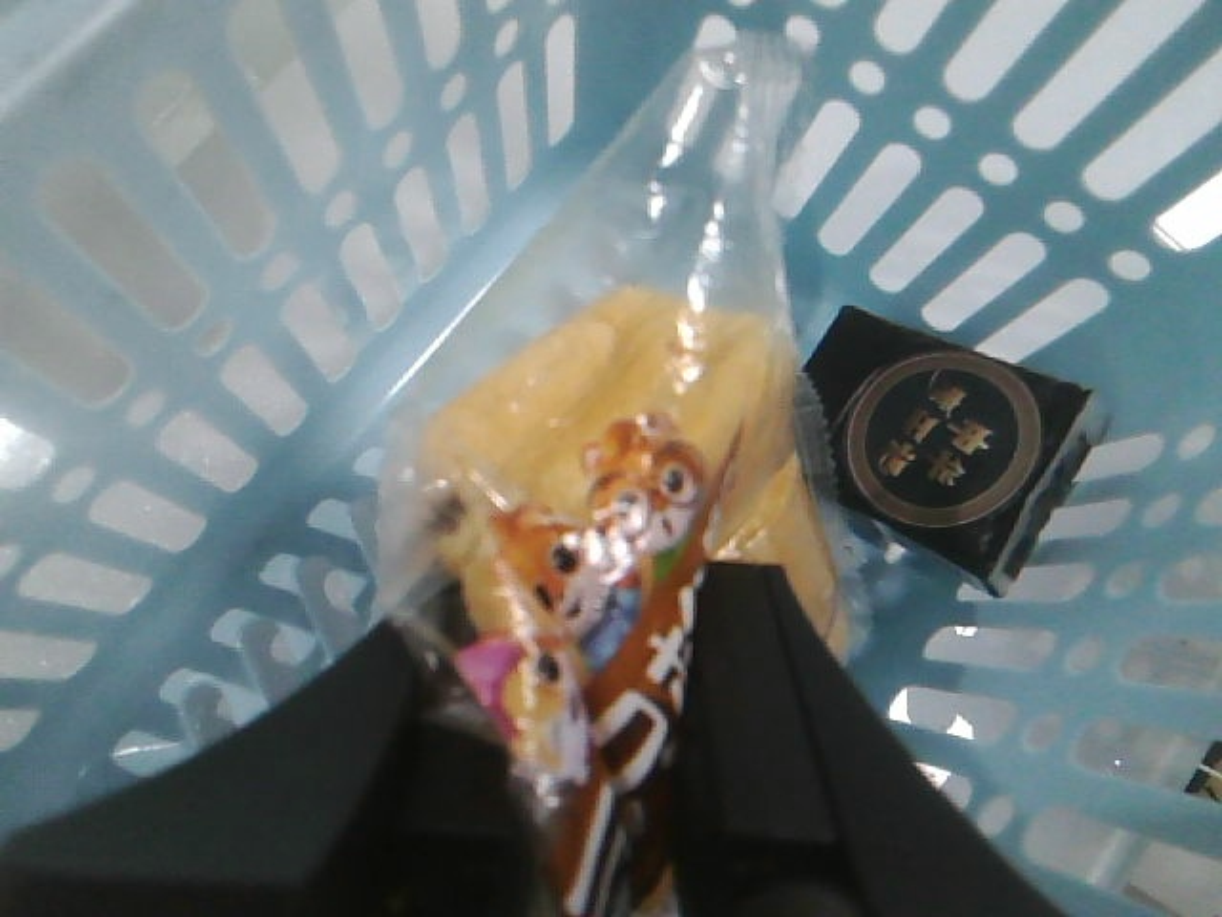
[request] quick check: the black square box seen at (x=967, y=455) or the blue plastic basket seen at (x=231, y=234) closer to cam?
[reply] blue plastic basket
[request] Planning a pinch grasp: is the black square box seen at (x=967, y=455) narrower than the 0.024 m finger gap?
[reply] no
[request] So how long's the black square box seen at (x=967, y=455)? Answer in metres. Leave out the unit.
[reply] 0.075
